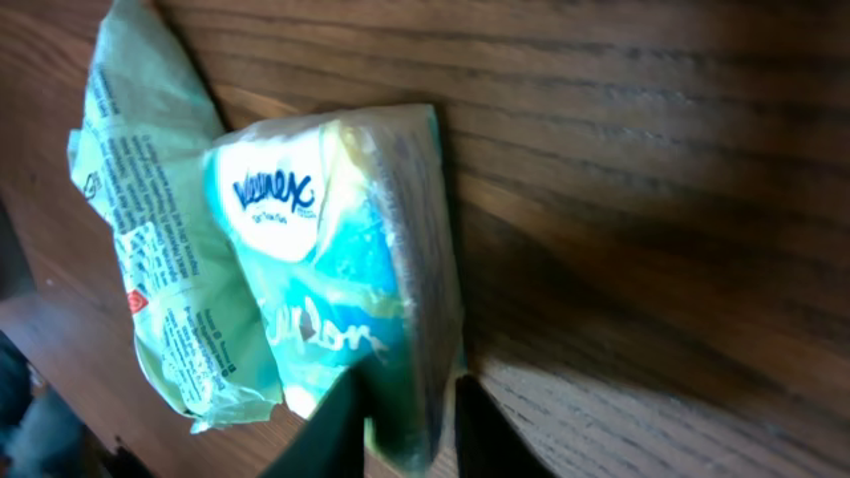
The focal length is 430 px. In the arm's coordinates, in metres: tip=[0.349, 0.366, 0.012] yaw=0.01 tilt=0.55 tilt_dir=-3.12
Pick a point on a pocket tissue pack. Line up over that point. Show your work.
Pocket tissue pack: at (323, 181)
Where the gripper would land: (420, 395)
Offset right in the picture ≈ -0.016 m
Offset up in the picture ≈ 0.048 m
Picture right, in the arm's axes = (cos(yaw), sin(yaw)) = (cos(0.01), sin(0.01)) = (1.000, 0.010)
Picture up, in the arm's axes = (-sin(yaw), cos(yaw)) = (-0.010, 1.000)
Move = offset right * picture right + offset up * picture up = -0.016 * (1.000, 0.010) + 0.048 * (-0.010, 1.000) = (-0.016, 0.048) m
New position = tip + move = (0.349, 0.366) + (-0.016, 0.048) = (0.333, 0.414) m
Length of the move = sqrt((-0.016)^2 + 0.048^2) = 0.051 m
Lined up to begin with (within 0.02 m)? 0.051 >= 0.02, so no
